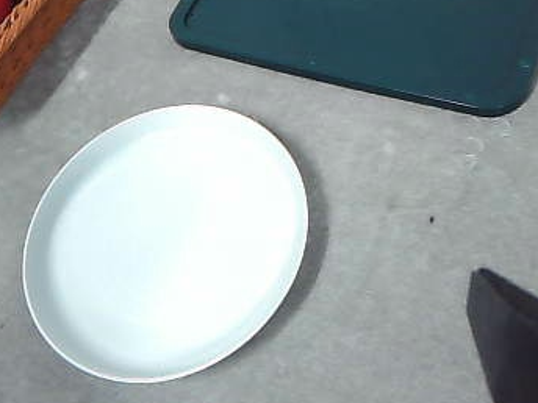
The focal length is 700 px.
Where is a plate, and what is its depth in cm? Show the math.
Pixel: (166, 241)
Opposite edges: (57, 352), (274, 136)
Size in the image = √((274 − 57)² + (352 − 136)²) = 306 px
True size ≈ 18.6 cm
Depth = focal length × true size ÷ size in the image = 700 × 18.6 ÷ 306 = 42.5 cm
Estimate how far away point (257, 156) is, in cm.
45.9
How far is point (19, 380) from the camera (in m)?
0.43
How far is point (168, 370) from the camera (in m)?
0.39
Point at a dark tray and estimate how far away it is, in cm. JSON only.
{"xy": [380, 0], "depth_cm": 51.1}
